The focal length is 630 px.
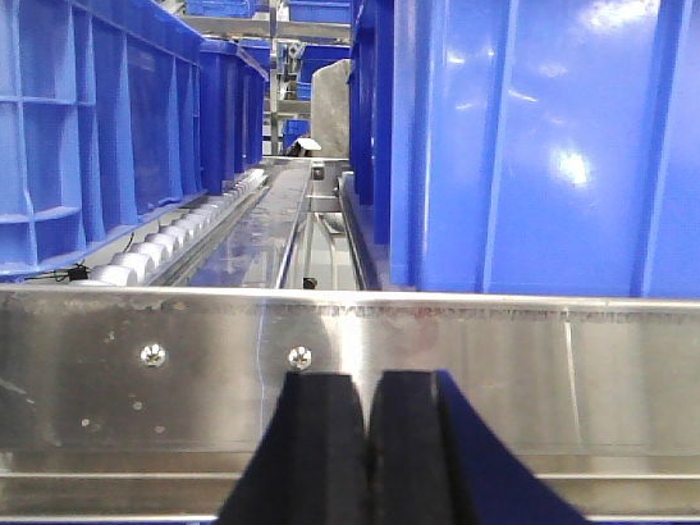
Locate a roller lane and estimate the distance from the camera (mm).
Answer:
[196,231], 545 mm

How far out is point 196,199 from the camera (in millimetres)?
678

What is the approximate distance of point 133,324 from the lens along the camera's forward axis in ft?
0.822

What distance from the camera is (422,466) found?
3.45 inches

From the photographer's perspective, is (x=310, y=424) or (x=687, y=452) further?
(x=687, y=452)

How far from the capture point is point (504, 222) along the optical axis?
0.262m

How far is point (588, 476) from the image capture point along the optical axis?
27.5 cm

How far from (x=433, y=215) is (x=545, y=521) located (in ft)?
0.656

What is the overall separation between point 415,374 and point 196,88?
58.0cm

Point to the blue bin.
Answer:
[32, 108]

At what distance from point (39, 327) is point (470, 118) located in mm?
188

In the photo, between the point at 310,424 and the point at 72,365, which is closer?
the point at 310,424

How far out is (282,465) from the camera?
8.8 cm

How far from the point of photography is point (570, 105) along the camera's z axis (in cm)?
25.0

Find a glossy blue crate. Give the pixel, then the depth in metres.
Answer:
(568, 121), 0.251 metres

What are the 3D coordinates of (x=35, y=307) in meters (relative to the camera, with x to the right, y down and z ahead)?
(-0.120, 0.017, 0.247)

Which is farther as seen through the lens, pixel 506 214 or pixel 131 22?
pixel 131 22

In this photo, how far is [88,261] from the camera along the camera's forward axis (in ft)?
1.248

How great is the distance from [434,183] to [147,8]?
30.9 centimetres

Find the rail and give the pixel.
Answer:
[364,378]

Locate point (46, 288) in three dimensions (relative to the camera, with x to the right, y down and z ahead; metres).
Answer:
(-0.116, 0.010, 0.247)
